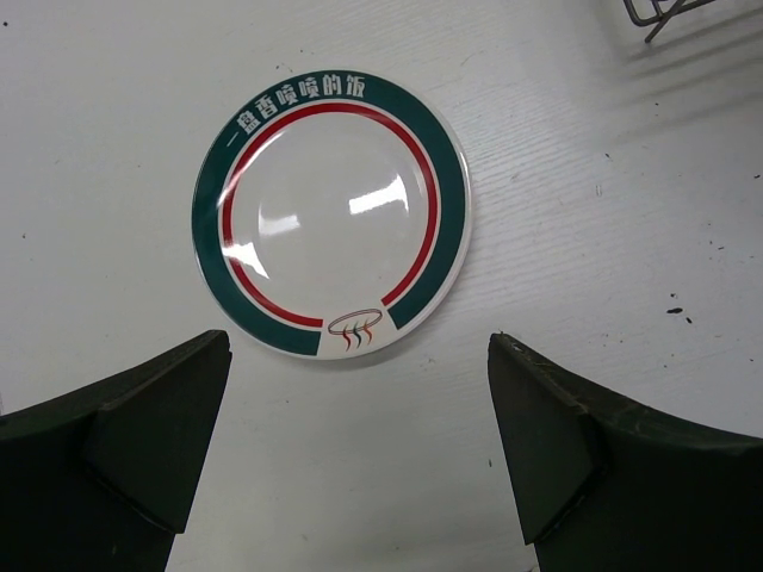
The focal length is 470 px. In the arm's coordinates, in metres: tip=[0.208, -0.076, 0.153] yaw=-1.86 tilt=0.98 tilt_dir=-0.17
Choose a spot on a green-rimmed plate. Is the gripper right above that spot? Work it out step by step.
Green-rimmed plate: pixel (332, 216)
Spot straight below the gripper: (401, 337)
Gap right in the picture ≈ -0.047 m
Gap up in the picture ≈ 0.077 m
Picture right, in the arm's axes = (cos(yaw), sin(yaw)) = (cos(-1.86), sin(-1.86)) = (-0.285, -0.958)
Picture up, in the arm's axes = (-sin(yaw), cos(yaw)) = (0.958, -0.285)
Move = gap right · picture right + gap up · picture up = -0.047 · (-0.285, -0.958) + 0.077 · (0.958, -0.285) = (0.087, 0.023) m
New position = tip + move = (0.208, -0.076) + (0.087, 0.023) = (0.295, -0.053) m
Distance to move = √(0.087² + 0.023²) = 0.090 m
Lined up (within 0.02 m)? 0.090 ≥ 0.02, so no
